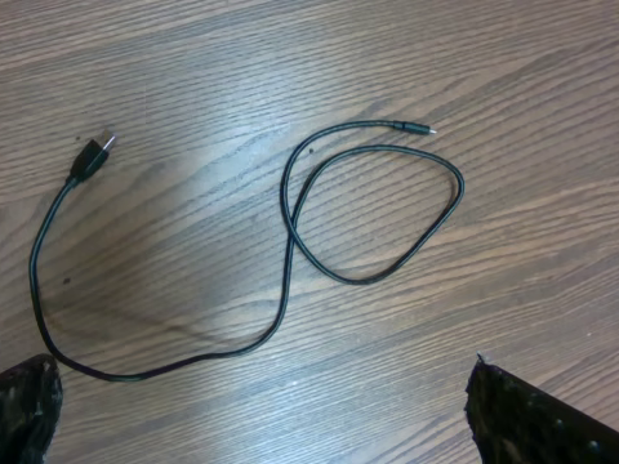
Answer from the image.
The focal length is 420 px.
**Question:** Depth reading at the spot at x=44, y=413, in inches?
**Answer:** around 3.3 inches

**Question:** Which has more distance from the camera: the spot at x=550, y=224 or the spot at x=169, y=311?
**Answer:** the spot at x=550, y=224

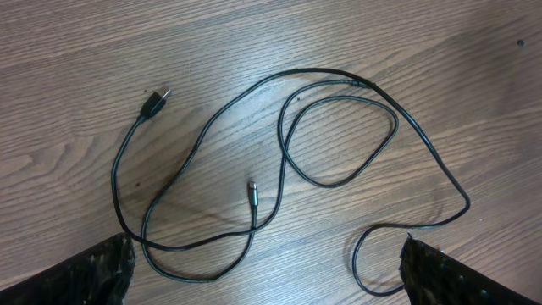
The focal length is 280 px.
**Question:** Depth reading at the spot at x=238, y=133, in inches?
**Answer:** around 12.8 inches

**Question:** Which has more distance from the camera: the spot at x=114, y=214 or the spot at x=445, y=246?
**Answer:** the spot at x=445, y=246

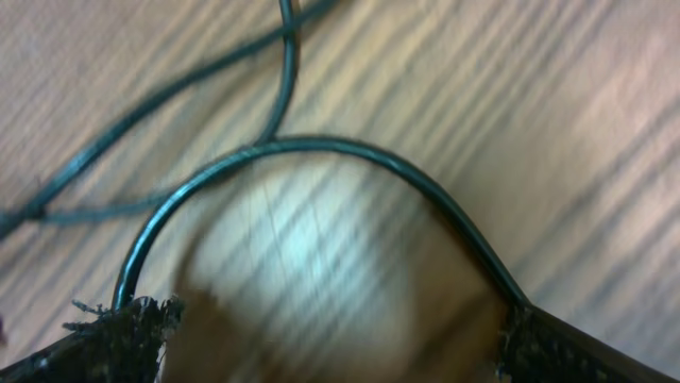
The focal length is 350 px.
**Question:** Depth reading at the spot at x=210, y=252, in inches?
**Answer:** around 4.4 inches

